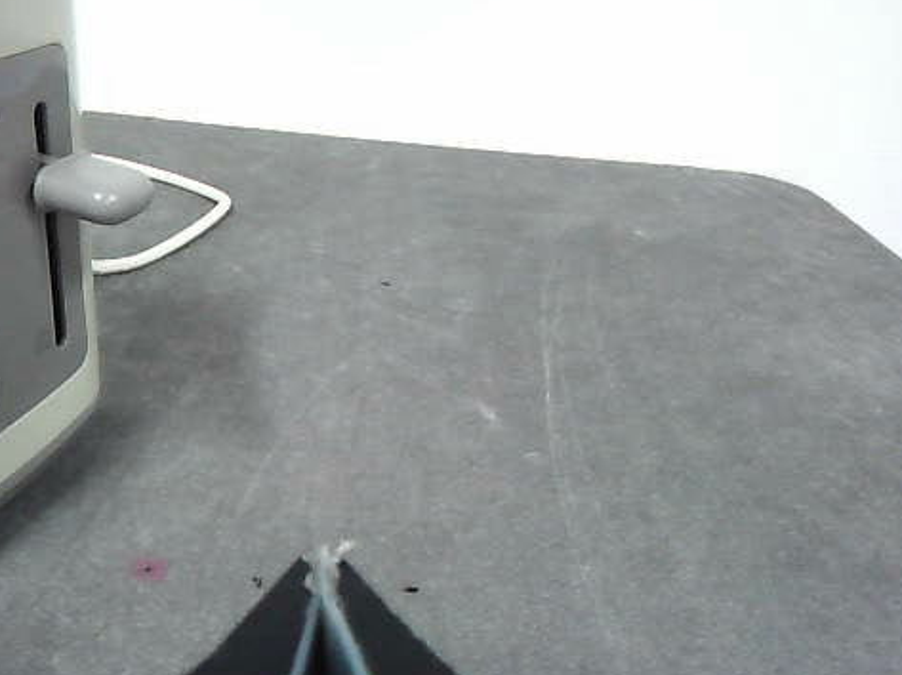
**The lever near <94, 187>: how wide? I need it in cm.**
Somewhere near 3.2 cm.

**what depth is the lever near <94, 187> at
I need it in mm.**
About 250 mm from the camera.

